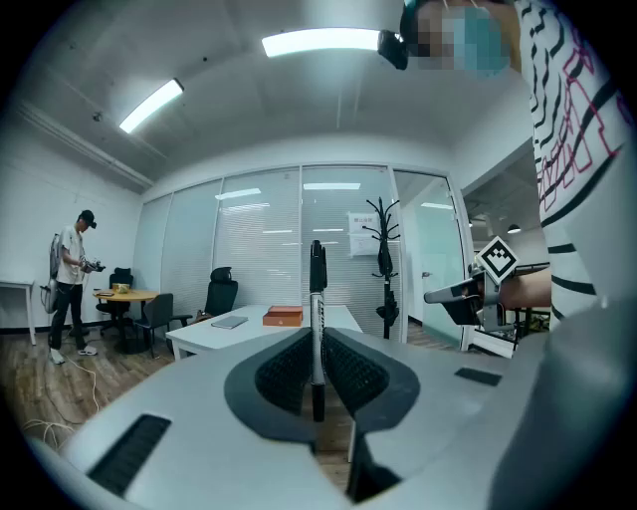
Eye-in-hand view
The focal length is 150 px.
**What is the true 3D distance from pixel (x=345, y=255) to the pen at (x=316, y=320)? No need to be exact.**
It comes to 5 feet.

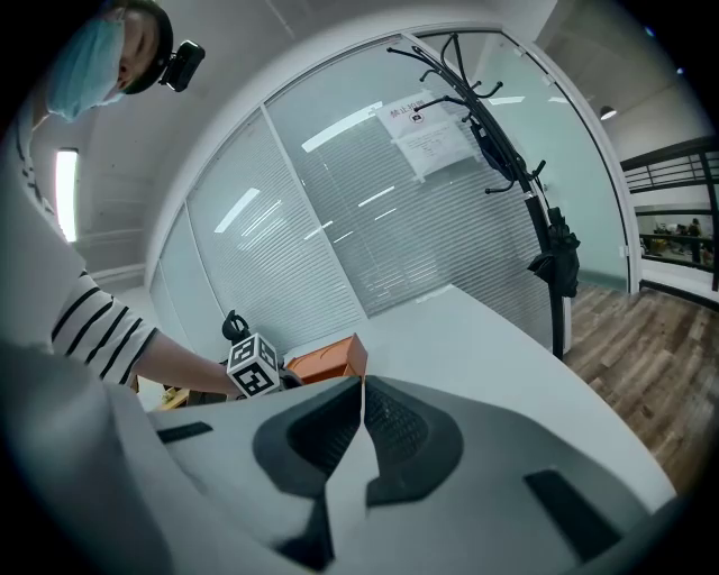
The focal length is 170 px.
**What is the true 3D distance from the orange box at (x=327, y=361) to pixel (x=283, y=321)? No need to be exact.**
It comes to 2 feet.

